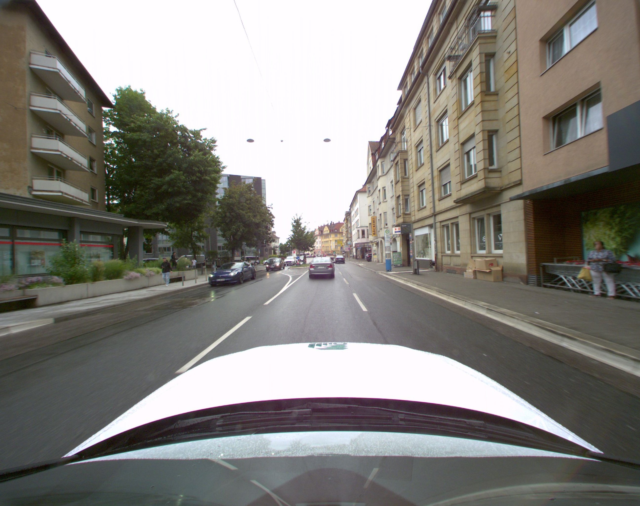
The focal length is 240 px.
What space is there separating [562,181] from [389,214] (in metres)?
22.5

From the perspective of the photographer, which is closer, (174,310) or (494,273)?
(174,310)

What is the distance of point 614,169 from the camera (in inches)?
217

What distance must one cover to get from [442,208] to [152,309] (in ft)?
53.3

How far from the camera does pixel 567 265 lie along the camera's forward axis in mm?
7727

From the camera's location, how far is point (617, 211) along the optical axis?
7.07 meters

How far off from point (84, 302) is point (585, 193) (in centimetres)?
1925

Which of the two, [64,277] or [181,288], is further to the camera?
[181,288]

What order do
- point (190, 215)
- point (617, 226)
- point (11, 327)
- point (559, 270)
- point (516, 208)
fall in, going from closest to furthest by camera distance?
point (11, 327) < point (617, 226) < point (559, 270) < point (516, 208) < point (190, 215)

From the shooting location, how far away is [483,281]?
1061 cm

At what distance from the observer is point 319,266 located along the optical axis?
15.1 metres

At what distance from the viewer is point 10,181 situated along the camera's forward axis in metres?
14.9

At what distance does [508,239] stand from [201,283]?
1795cm

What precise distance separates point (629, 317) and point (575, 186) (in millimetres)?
4169

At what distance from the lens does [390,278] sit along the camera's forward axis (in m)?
16.2

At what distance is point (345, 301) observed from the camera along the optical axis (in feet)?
25.7

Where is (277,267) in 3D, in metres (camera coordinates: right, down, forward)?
(-5.60, 1.88, 28.62)

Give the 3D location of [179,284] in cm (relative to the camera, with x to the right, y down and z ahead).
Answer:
(-1000, 222, 1655)

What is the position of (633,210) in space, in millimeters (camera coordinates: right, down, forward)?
(8698, -1135, 6729)

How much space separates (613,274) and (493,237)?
4985 mm

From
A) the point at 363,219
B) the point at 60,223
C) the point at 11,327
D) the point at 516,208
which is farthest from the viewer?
the point at 363,219

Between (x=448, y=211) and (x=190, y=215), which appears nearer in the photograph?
(x=448, y=211)

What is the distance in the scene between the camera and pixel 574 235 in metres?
8.42
